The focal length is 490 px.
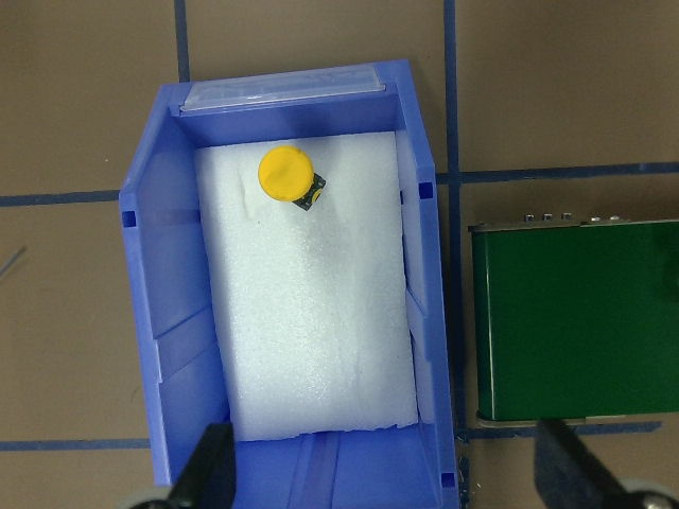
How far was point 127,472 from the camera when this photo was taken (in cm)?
47.9

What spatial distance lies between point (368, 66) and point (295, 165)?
0.115 metres

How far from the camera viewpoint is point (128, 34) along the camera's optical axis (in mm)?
441

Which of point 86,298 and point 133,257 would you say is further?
point 86,298

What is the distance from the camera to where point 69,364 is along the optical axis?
18.58 inches

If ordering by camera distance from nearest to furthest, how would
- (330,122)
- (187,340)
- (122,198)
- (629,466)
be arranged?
1. (122,198)
2. (187,340)
3. (330,122)
4. (629,466)

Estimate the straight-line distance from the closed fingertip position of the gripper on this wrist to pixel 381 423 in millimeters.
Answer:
285

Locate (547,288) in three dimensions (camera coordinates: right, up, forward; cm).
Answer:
(15.7, -2.5, 37.5)

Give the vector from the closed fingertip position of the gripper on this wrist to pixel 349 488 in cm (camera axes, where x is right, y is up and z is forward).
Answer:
(-0.7, -11.0, 19.5)

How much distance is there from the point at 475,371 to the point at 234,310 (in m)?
0.226

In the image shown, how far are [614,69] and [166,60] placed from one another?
0.396 m

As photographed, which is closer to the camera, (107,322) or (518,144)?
(518,144)

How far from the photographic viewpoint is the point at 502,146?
1.432 feet

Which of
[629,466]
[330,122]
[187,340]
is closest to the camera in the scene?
[187,340]

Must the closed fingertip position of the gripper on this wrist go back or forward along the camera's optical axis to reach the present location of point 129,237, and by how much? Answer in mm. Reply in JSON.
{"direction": "forward", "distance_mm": 157}

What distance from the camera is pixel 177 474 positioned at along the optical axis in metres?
0.342

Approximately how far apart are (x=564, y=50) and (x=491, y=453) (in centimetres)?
37.0

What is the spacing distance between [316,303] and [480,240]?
146 mm

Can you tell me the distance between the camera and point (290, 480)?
371 mm

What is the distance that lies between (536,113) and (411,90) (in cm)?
14.0

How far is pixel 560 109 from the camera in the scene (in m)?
0.432

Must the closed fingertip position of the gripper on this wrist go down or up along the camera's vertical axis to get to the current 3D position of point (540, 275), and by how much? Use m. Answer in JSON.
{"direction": "up", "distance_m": 0.043}

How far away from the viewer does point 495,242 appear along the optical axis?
1.223ft

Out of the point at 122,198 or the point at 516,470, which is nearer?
the point at 122,198

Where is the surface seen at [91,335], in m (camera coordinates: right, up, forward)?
(-0.239, -0.076, 0.468)

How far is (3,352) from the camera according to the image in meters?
0.474

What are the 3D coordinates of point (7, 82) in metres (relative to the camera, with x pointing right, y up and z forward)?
(-0.308, 0.160, 0.450)
